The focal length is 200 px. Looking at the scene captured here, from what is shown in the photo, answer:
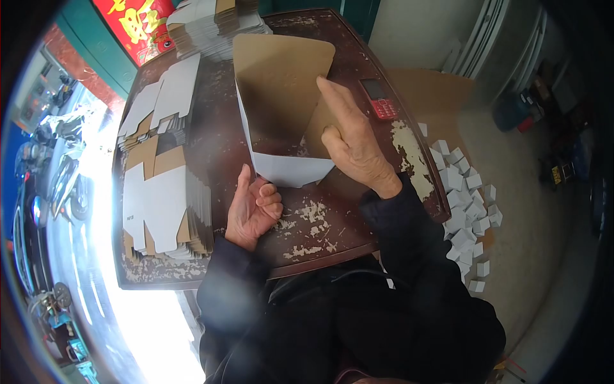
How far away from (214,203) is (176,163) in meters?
0.115

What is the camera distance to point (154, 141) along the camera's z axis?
33.3 cm

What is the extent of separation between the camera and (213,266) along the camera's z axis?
0.944 ft

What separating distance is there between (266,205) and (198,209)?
135 mm

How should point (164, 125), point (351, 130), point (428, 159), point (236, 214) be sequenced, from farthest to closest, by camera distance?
point (428, 159) → point (164, 125) → point (236, 214) → point (351, 130)

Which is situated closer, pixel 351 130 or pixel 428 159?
pixel 351 130

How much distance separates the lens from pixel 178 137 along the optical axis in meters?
0.383

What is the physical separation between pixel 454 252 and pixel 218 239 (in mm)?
1075

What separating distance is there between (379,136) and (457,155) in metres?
1.135

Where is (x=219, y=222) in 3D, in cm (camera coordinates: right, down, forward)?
(-17.0, 6.4, 37.7)

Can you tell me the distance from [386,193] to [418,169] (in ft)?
0.766

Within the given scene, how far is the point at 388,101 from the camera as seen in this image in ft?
1.364

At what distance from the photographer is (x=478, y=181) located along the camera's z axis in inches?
37.89

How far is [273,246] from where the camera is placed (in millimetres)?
361

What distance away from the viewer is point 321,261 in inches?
13.59

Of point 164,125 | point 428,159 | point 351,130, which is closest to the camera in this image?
point 351,130

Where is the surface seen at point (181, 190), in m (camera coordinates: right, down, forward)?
(-0.207, -0.002, 0.291)

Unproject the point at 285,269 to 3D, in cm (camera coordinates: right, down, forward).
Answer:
(-3.2, 14.4, 34.5)

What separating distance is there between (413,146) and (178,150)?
1.678 ft

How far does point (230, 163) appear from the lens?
402 millimetres

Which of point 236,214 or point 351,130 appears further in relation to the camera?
point 236,214

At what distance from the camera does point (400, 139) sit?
0.413m
